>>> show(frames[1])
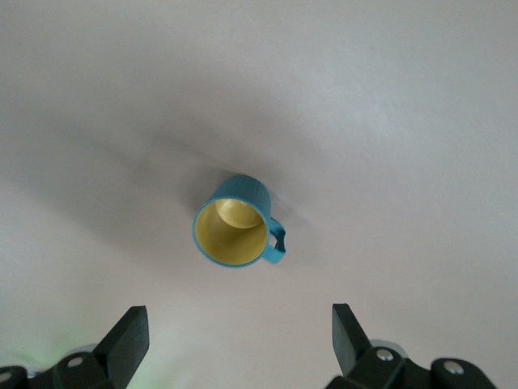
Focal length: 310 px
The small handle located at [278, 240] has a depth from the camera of 0.399 metres.
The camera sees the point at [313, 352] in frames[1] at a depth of 0.478 metres.
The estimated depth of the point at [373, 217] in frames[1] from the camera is 0.402 metres.
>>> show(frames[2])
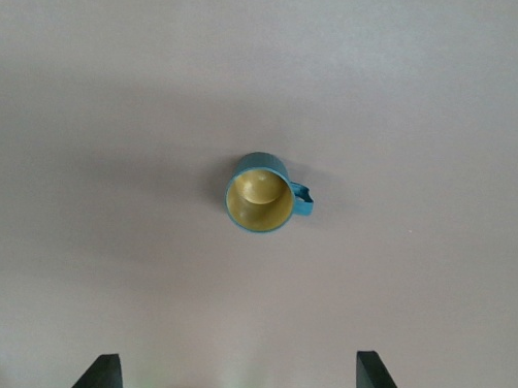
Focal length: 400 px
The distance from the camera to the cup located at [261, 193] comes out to 0.549 metres.
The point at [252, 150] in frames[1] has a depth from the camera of 0.389 metres.
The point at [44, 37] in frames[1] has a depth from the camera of 0.368 metres.
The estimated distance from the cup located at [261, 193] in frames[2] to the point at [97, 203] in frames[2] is 0.235 metres.
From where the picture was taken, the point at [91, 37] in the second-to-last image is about 0.363 metres away.
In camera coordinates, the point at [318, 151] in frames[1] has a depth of 0.382 metres.
